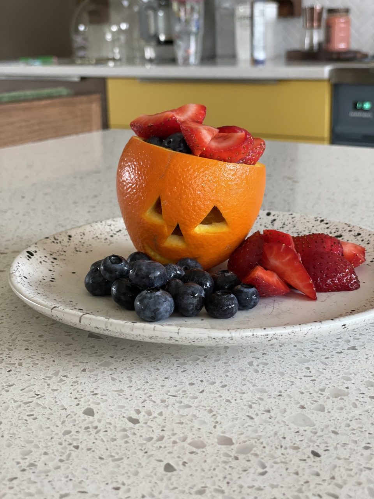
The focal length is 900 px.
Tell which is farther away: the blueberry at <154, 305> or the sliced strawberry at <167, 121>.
the sliced strawberry
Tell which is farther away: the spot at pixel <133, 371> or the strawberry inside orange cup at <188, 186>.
the strawberry inside orange cup at <188, 186>
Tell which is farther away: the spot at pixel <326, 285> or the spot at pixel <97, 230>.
the spot at pixel <97, 230>
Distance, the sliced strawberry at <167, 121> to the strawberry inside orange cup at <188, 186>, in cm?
3.8 centimetres
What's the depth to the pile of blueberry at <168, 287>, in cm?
38.3 centimetres
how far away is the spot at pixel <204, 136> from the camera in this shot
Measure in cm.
42.1 centimetres
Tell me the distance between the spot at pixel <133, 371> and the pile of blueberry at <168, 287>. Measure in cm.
4.0 centimetres
